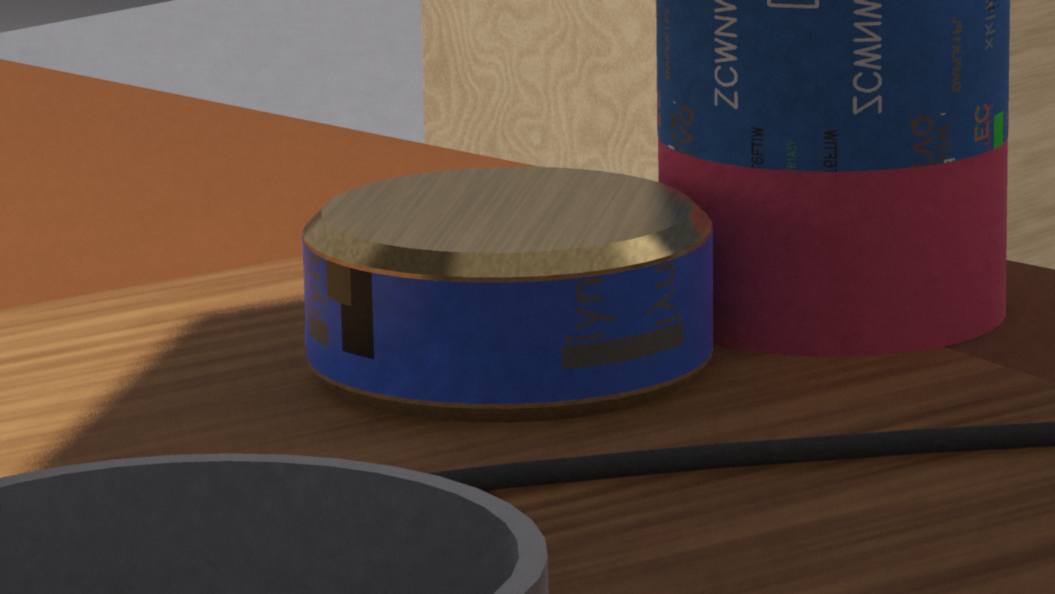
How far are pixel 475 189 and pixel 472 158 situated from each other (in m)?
0.191

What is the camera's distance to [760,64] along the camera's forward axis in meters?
0.843

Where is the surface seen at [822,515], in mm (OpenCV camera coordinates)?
(55, 40, 749)

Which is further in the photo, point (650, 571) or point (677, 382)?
point (677, 382)

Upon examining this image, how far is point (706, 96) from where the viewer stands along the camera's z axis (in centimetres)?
85.3

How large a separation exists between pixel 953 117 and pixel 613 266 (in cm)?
9.0

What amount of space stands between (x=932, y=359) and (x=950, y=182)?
37 millimetres

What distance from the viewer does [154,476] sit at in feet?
1.507

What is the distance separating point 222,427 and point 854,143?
0.475 ft

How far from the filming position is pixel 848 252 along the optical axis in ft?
2.785

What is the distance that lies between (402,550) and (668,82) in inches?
16.55

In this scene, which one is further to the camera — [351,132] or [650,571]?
[351,132]

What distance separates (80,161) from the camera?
1052 mm

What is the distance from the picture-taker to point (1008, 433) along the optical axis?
0.785 metres

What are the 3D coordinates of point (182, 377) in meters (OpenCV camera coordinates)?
(-0.072, 0.017, 0.848)

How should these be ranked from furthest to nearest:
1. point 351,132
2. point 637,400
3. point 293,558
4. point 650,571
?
1. point 351,132
2. point 637,400
3. point 650,571
4. point 293,558

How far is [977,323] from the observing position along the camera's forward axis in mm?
867

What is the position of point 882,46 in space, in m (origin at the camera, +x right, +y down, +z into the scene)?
(0.073, -0.052, 0.838)

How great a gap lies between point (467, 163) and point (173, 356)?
7.60 inches

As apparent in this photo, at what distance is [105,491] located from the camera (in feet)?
1.503

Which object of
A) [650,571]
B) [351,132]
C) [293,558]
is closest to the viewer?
[293,558]

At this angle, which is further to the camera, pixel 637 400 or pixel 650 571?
pixel 637 400

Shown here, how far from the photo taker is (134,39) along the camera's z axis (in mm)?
6231
